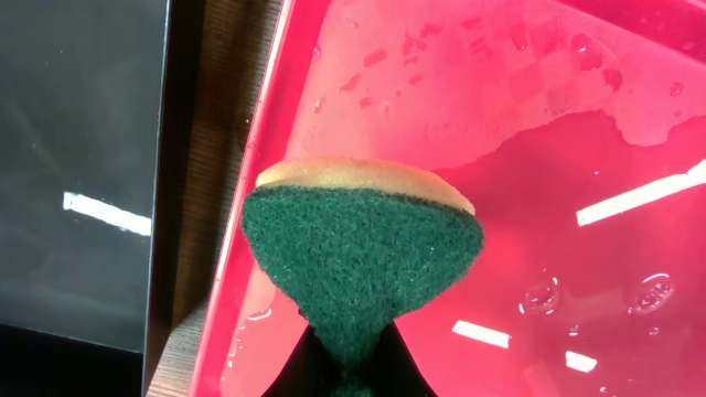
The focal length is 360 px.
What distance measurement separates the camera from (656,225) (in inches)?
6.50

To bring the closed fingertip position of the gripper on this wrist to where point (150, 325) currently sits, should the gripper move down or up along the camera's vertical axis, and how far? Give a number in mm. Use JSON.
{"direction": "down", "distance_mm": 21}

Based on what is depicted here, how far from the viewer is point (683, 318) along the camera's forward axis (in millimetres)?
185

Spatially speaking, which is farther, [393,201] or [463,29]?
[463,29]

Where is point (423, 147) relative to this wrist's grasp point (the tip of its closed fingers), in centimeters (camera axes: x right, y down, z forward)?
(3.0, -5.6, 5.9)

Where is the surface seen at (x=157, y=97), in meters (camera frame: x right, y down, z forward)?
(-0.082, -0.042, 0.147)

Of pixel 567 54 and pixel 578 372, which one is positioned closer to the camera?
pixel 567 54

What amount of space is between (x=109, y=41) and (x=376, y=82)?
107 millimetres

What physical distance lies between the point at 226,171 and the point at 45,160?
3.21 inches

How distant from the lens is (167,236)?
6.07 inches

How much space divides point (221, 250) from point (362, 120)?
9.4cm

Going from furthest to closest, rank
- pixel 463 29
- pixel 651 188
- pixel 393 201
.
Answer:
pixel 651 188 → pixel 463 29 → pixel 393 201

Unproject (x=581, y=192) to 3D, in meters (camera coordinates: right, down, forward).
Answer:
(0.102, -0.003, 0.160)

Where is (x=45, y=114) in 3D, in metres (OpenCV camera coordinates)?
(-0.132, -0.036, 0.151)

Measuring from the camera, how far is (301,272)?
0.242 feet

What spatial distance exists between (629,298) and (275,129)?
0.635ft

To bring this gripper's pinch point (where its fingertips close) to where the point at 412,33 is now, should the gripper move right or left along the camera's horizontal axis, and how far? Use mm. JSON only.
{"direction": "right", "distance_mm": 23}

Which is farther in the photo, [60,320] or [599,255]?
[60,320]

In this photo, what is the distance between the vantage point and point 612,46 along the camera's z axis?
137 mm

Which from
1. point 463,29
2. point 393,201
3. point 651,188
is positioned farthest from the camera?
point 651,188

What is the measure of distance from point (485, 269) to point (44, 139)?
8.31 inches

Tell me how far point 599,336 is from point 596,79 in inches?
5.36

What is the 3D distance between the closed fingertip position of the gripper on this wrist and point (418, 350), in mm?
119

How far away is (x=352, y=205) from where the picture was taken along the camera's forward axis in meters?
0.069

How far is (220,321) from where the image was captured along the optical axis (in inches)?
7.21

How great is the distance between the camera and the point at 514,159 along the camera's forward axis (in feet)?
0.509

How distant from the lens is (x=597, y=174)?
0.157m
